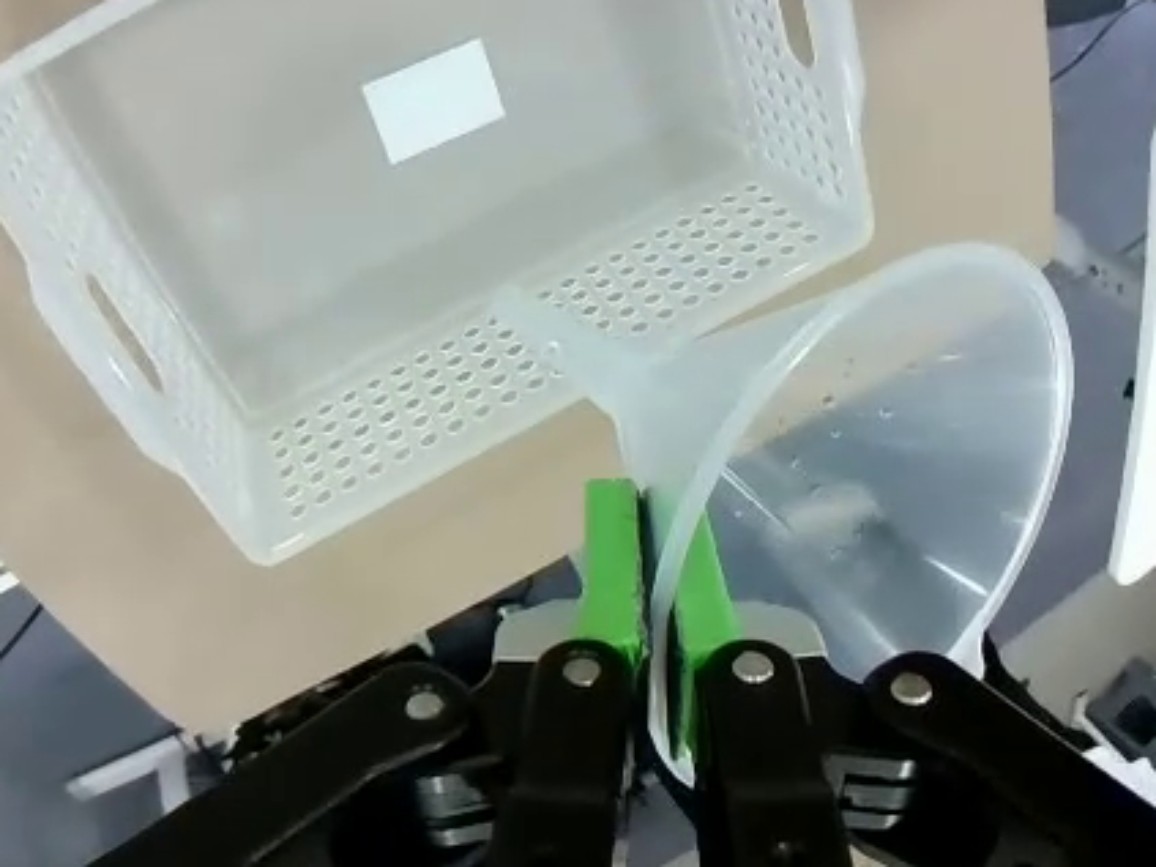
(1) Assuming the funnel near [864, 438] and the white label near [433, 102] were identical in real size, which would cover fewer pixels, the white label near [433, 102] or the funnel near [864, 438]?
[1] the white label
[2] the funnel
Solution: [1]
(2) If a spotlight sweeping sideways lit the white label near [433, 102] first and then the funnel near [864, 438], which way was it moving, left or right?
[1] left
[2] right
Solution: [2]
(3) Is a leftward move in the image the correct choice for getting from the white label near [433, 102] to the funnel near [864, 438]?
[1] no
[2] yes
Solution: [1]
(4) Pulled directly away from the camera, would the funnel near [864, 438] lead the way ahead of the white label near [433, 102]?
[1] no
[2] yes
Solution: [1]
